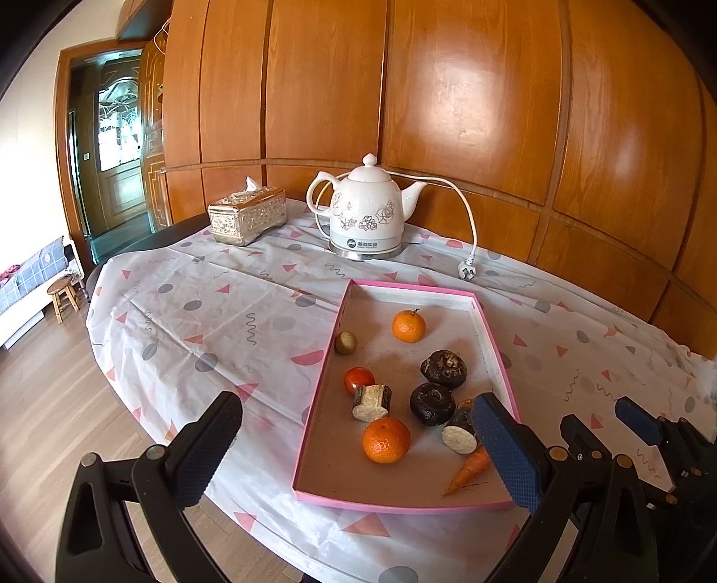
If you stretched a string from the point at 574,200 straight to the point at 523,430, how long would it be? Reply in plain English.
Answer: Around 55.5 centimetres, point to point.
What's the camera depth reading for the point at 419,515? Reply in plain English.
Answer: It's about 16.6 centimetres away.
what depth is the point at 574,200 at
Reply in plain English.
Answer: Depth: 38.3 centimetres.
